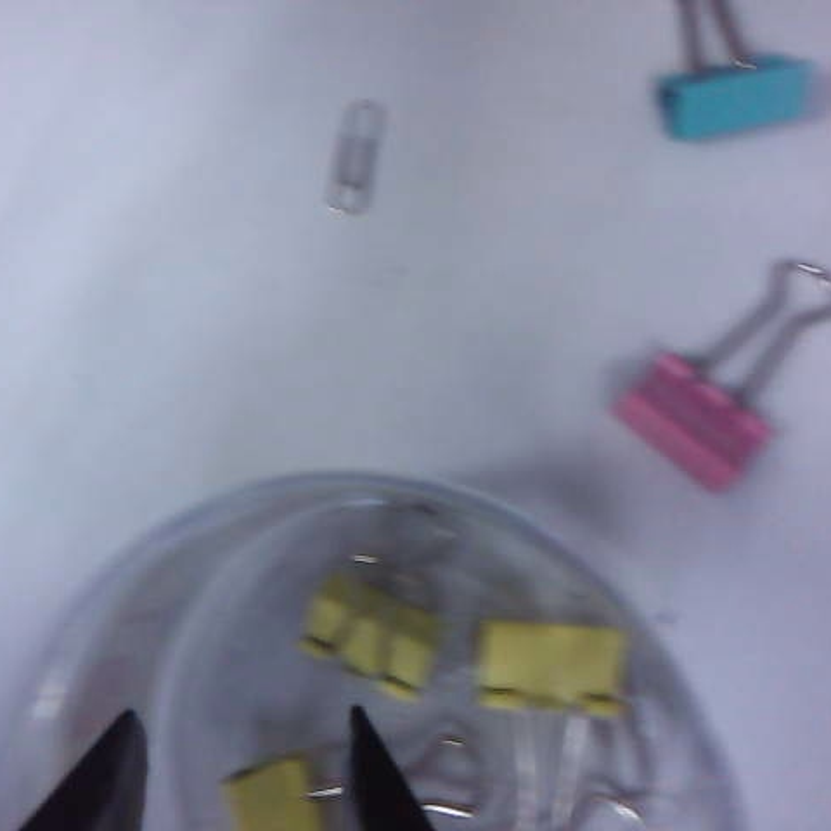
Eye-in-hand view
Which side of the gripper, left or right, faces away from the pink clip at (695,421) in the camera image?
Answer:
Left
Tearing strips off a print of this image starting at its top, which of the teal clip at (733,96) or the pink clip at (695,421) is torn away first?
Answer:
The teal clip
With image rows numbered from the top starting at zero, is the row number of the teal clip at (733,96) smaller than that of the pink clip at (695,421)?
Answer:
Yes
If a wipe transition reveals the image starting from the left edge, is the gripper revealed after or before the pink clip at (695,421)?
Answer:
Before
